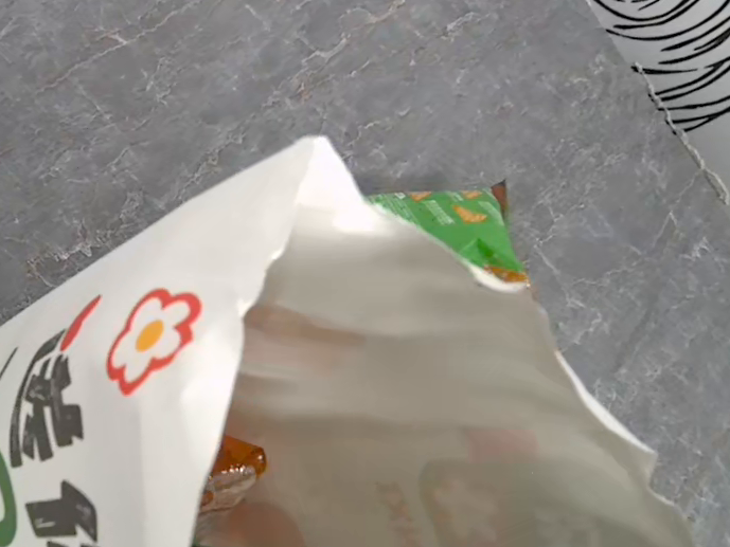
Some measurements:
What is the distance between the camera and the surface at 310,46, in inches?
Maybe 20 inches.
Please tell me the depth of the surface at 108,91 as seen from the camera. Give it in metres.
It's about 0.41 metres away.
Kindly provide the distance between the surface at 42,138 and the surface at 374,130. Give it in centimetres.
~23 centimetres
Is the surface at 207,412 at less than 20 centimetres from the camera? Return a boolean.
true
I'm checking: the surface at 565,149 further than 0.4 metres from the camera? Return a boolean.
true
